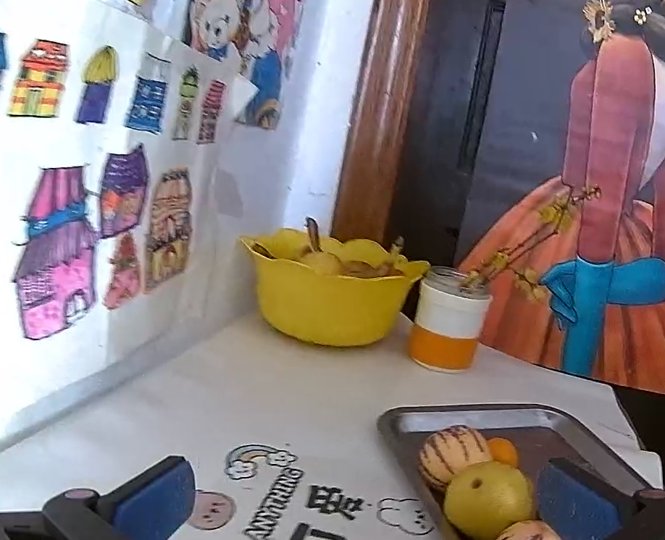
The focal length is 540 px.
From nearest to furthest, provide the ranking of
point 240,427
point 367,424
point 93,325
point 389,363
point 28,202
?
point 28,202 < point 93,325 < point 240,427 < point 367,424 < point 389,363

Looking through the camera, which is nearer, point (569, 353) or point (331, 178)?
point (331, 178)

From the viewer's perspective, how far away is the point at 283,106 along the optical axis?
25.63 inches

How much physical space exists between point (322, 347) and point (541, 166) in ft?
1.732

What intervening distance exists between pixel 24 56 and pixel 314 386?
37.9cm

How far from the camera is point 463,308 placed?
570 mm

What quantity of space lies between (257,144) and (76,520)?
1.846ft

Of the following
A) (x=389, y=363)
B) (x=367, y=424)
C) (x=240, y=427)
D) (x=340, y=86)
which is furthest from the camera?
(x=340, y=86)

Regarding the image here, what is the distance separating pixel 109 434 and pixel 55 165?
18.7cm

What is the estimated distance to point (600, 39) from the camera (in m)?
0.799

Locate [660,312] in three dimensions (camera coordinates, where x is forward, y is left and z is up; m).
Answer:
(0.853, -0.600, -0.064)

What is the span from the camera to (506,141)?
87.1cm

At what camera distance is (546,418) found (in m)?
0.477

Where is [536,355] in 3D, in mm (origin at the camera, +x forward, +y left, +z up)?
(923, -372, -152)

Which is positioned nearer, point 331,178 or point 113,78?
point 113,78

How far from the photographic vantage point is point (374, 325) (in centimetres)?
58.9

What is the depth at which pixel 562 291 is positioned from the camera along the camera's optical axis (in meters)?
0.892

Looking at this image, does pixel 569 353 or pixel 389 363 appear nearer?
pixel 389 363

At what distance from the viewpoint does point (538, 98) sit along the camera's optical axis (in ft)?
2.773

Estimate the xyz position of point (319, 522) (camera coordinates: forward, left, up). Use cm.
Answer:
(30.8, 1.0, -15.6)

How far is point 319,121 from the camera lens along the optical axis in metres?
0.726

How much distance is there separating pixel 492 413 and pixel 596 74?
0.666 metres

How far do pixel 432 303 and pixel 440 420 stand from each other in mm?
160
